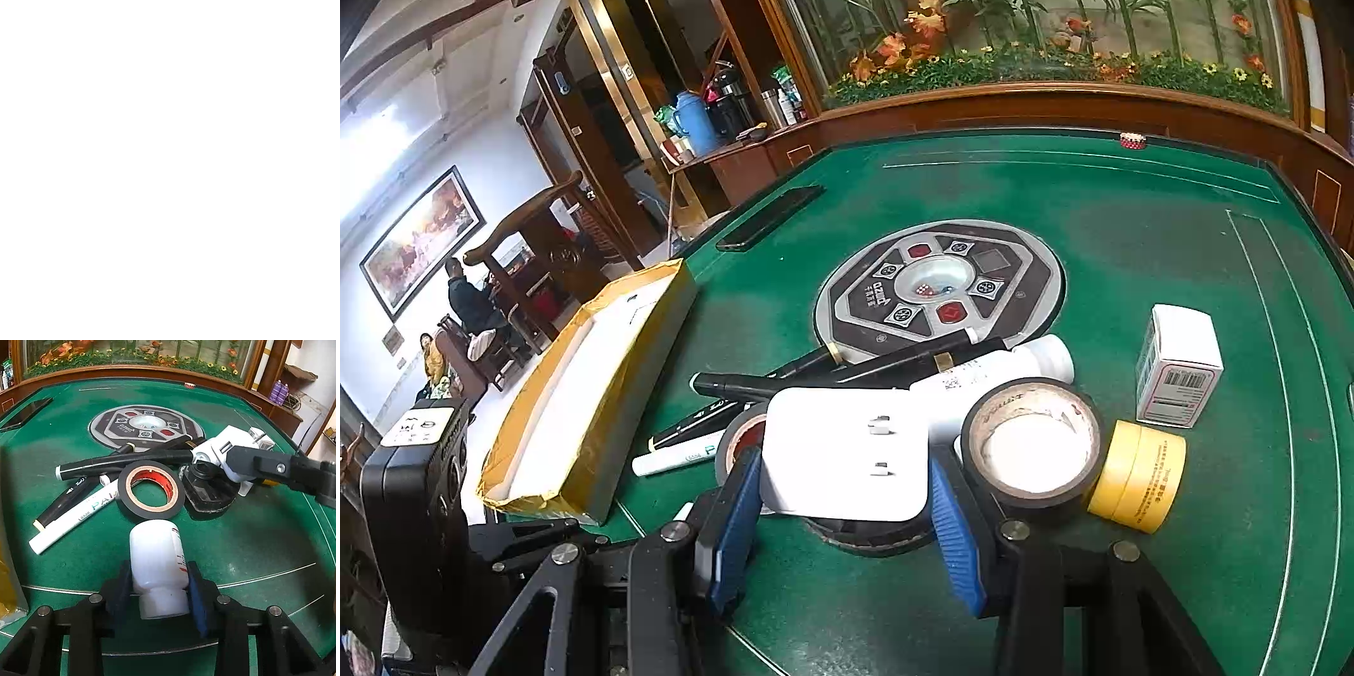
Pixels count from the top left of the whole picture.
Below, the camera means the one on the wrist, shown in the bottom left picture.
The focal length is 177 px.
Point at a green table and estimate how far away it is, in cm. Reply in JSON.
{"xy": [248, 545], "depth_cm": 15.5}
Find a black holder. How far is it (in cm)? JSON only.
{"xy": [203, 490], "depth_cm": 16.0}
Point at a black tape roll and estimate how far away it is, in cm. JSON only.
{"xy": [150, 490], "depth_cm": 17.7}
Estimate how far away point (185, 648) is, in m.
0.099
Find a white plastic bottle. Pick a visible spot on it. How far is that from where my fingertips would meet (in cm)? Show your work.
Where the fingertips would meet: at (157, 565), depth: about 13.1 cm
White plastic bottle: at (156, 558), depth: about 10.0 cm
Forward = object depth - fingertip depth = 10.0 - 13.1 = -3.1 cm
Right of the fingertips: about -0.1 cm
Down from the fingertips: about -1.2 cm
Straight-line distance = sqrt(forward^2 + right^2 + down^2) = sqrt((-3.1)^2 + (-0.1)^2 + (-1.2)^2) = 3.3 cm
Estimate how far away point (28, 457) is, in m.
0.188
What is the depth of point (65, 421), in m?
0.253
